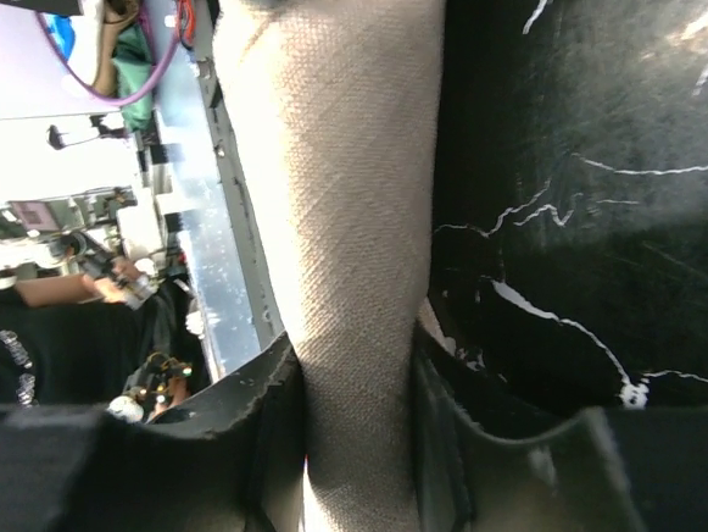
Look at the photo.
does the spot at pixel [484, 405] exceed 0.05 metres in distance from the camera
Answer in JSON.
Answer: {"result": true}
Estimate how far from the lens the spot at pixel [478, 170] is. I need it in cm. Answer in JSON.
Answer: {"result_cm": 11.2}
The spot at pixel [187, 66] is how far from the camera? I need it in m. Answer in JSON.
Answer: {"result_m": 0.405}
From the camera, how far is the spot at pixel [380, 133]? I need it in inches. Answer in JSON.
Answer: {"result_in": 3.9}
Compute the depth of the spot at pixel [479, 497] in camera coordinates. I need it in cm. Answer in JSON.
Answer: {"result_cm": 6.1}
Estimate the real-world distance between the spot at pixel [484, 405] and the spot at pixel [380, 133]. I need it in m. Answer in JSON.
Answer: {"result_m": 0.057}
